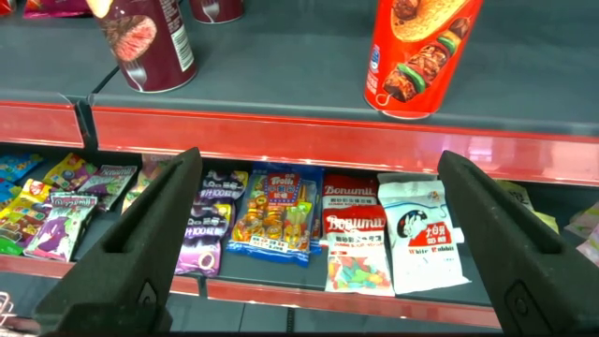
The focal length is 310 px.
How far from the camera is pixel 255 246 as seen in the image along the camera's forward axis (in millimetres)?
582

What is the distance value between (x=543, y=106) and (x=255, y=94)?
0.790ft

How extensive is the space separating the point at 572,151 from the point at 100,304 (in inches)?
12.06

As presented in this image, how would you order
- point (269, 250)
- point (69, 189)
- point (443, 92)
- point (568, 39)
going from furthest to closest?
point (69, 189) → point (269, 250) → point (568, 39) → point (443, 92)

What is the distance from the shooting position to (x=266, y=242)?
58.4cm

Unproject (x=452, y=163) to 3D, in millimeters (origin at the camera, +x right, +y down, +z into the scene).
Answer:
(59, -4, 119)

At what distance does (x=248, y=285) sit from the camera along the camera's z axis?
0.570 m

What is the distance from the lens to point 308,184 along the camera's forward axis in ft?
2.185

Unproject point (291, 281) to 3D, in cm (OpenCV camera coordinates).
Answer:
(-1.3, 19.6, 56.8)

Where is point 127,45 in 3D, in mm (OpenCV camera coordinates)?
(-138, -104, 248)

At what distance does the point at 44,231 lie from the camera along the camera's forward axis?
65.4 centimetres

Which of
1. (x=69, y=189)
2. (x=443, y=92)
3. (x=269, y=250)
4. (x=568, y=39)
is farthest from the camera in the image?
(x=69, y=189)

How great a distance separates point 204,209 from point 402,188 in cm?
41.1

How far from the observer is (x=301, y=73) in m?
0.294

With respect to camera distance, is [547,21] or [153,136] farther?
[547,21]

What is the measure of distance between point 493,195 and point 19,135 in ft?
1.240

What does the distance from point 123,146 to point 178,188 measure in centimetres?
21.6

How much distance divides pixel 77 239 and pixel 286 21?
63.0 cm

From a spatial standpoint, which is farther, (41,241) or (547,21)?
(41,241)

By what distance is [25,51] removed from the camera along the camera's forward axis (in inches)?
13.30

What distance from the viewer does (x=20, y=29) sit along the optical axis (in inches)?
14.73

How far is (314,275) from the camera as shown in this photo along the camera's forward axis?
57.3 cm

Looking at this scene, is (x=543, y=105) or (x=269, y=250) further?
(x=269, y=250)
